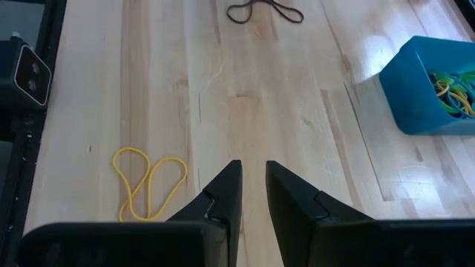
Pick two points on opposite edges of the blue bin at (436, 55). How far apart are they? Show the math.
Actual size: about 13.3 cm
Edges: (427, 37), (427, 134)
Size in the image = 134 - 37 = 97 px
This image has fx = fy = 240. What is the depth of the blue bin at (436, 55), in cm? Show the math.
Distance = focal length * actual size / size in the image = 240 * 13.3 / 97 = 32.9 cm
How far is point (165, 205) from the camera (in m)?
0.229
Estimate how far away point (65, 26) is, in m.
0.277
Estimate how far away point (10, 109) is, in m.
0.216
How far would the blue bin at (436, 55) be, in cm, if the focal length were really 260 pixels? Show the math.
Distance = focal length * actual size / size in the image = 260 * 13.3 / 97 = 35.6 cm
